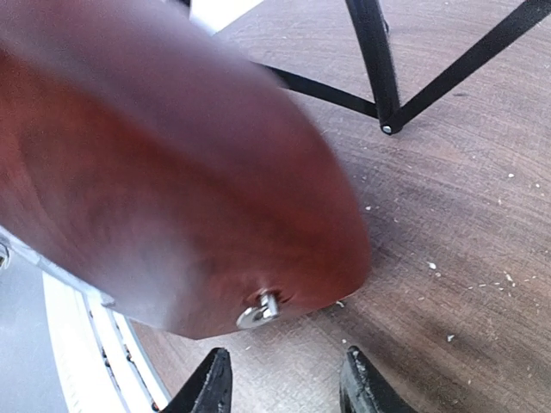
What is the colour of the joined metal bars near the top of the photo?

The joined metal bars are black.

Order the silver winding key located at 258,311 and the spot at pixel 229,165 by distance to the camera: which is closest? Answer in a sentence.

The spot at pixel 229,165 is nearer.

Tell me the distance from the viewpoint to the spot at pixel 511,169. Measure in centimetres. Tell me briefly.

16.2 centimeters or so.

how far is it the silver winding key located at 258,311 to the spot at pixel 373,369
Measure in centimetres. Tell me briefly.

4.9 centimeters or so.

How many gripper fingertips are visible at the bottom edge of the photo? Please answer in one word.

Two

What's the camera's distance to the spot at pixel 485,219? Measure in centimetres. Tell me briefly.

15.5 centimeters or so.

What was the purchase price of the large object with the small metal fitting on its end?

The photo cannot show its price.

